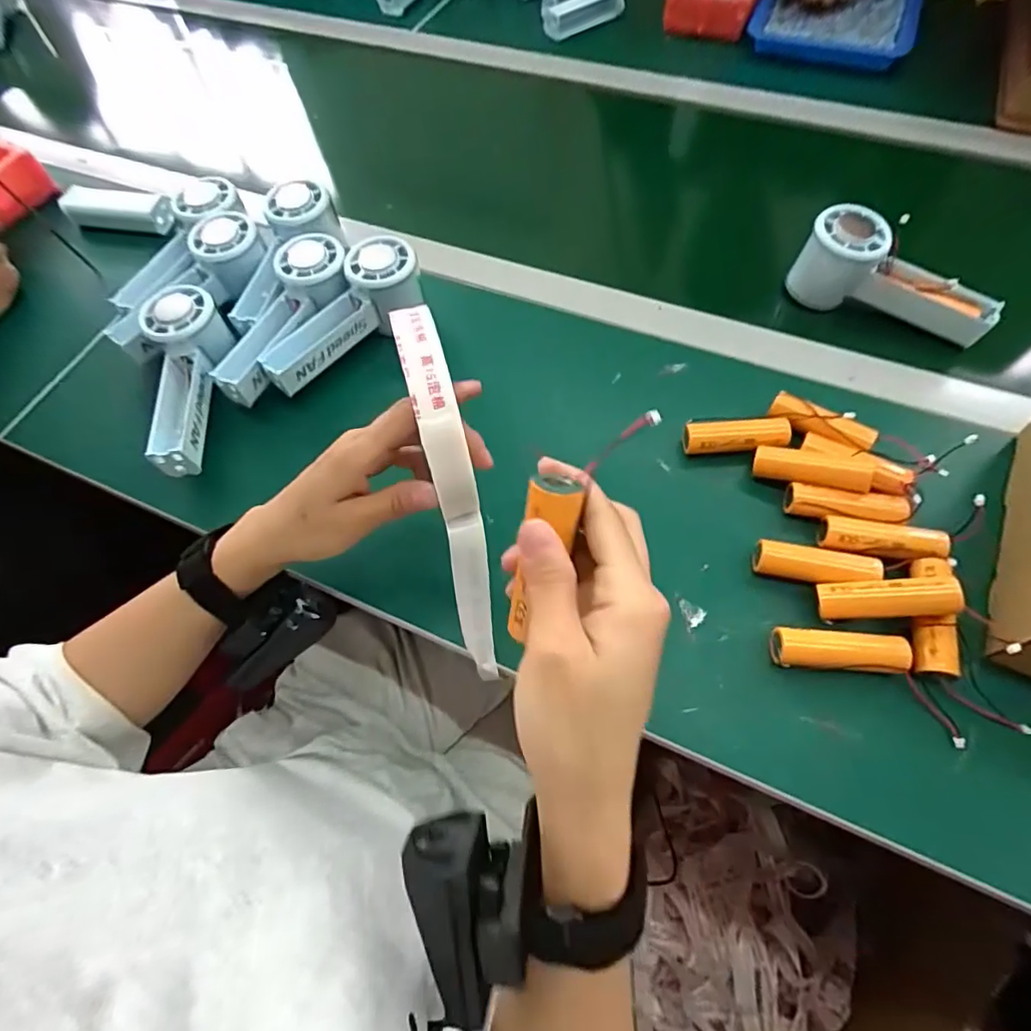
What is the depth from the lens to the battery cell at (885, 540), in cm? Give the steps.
Opposite edges: (822, 532), (951, 549)
Physical size across the line of sight ≈ 8.4 cm
Size in the image = √((951 − 822)² + (549 − 532)²) = 130 px
Focal length ≈ 550 px
Depth = focal length × physical size / size in the image = 550 × 8.4 / 130 = 35.5 cm
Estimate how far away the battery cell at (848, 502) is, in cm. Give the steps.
Opposite edges: (785, 498), (912, 514)
Physical size across the line of sight ≈ 8.5 cm
Size in the image = √((912 − 785)² + (514 − 498)²) = 128 px
Depth = focal length × physical size / size in the image = 550 × 8.5 / 128 = 36.5 cm
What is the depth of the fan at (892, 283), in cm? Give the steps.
Opposite edges: (797, 255), (1003, 308)
Physical size across the line of sight ≈ 17.0 cm
Size in the image = √((1003 − 797)² + (308 − 255)²) = 213 px
Depth = focal length × physical size / size in the image = 550 × 17.0 / 213 = 43.9 cm
